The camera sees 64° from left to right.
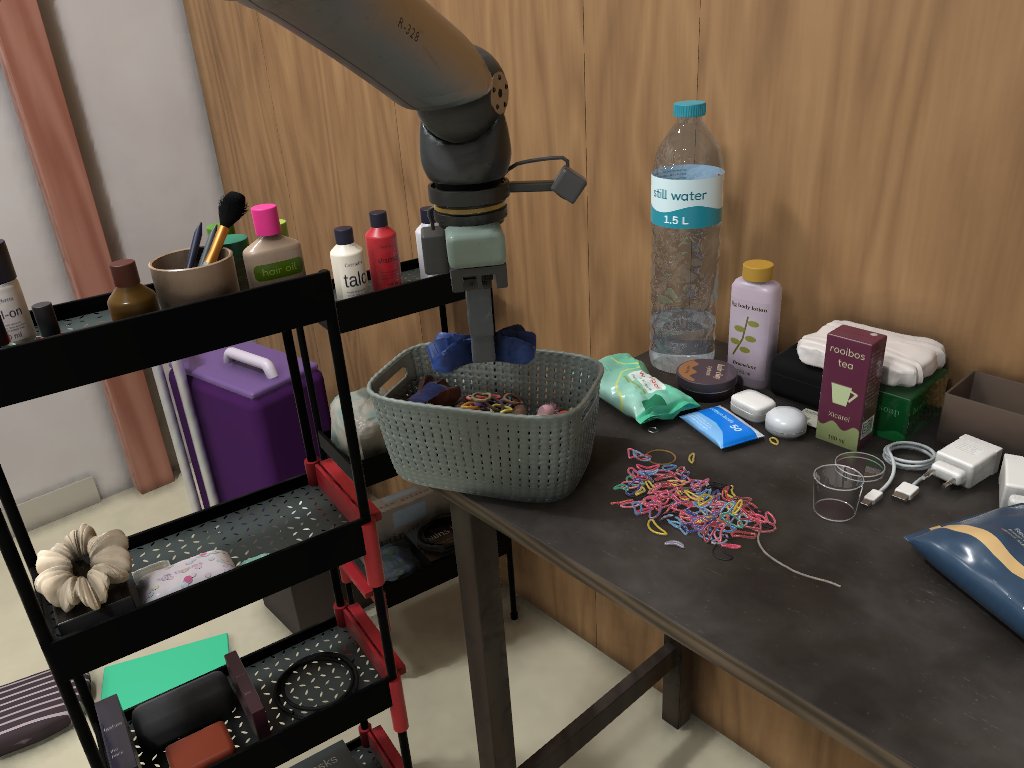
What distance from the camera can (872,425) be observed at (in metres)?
0.82

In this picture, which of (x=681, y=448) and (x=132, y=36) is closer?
(x=681, y=448)

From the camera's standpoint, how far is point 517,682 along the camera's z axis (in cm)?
149.0

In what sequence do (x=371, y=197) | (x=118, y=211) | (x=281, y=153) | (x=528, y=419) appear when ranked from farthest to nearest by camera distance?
1. (x=118, y=211)
2. (x=281, y=153)
3. (x=371, y=197)
4. (x=528, y=419)

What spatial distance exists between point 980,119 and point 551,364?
1.526 ft

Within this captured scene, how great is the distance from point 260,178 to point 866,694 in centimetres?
175.3

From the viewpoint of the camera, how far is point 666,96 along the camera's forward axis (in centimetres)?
101.7

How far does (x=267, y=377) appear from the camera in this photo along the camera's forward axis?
1.66 meters

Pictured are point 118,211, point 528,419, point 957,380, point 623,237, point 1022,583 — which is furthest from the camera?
point 118,211

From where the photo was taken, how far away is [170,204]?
2.03m

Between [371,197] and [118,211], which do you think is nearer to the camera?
[371,197]

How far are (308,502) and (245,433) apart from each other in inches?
26.07

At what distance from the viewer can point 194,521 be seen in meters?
1.02

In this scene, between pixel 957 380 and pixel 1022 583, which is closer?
pixel 1022 583

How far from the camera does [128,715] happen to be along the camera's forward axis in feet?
3.48

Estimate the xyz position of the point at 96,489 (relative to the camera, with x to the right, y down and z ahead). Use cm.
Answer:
(-106.6, 27.1, 210.4)

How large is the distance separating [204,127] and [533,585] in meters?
1.37

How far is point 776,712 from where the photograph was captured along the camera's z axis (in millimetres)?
1248

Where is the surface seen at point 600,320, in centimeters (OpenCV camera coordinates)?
(13.4, -9.6, 124.1)

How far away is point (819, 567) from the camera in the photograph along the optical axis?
0.67 m

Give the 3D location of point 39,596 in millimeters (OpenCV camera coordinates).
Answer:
(-504, 227, 876)

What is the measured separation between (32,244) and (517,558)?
4.254ft

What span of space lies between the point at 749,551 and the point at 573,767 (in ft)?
2.62
